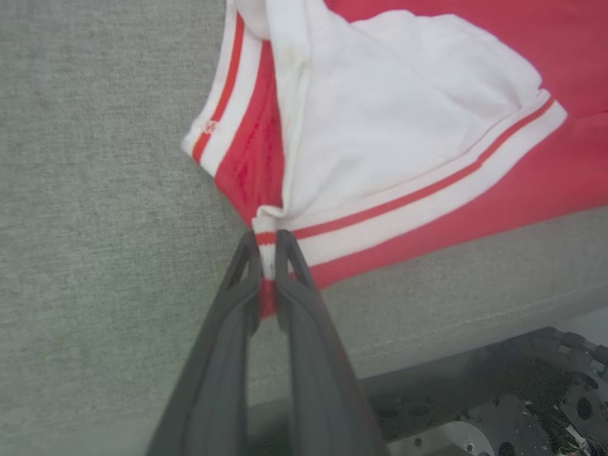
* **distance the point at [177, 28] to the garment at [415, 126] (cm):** 10.8
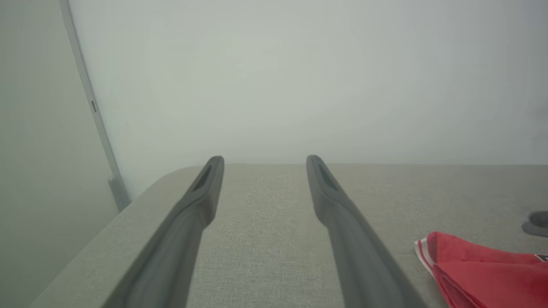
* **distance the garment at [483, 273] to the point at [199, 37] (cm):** 75.1
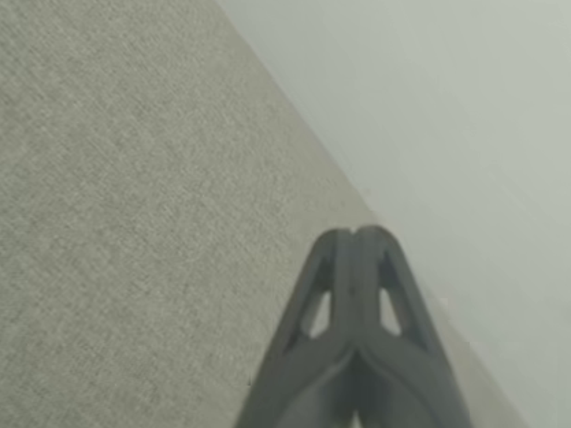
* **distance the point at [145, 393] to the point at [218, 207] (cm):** 9.8
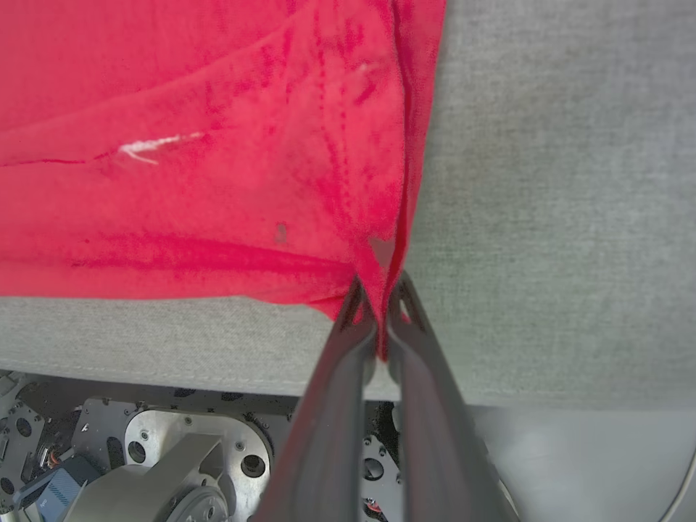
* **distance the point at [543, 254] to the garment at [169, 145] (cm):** 12.4
